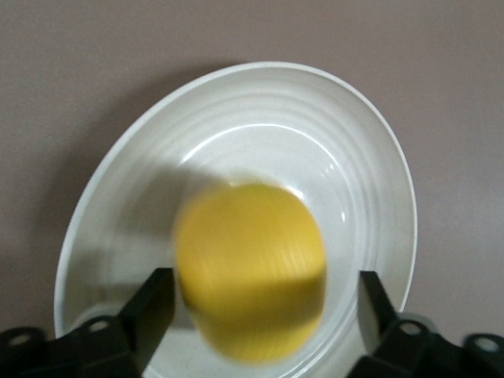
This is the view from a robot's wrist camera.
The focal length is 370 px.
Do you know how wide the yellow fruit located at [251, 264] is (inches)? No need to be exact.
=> 2 in
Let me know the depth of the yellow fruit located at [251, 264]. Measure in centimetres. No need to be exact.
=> 13 cm
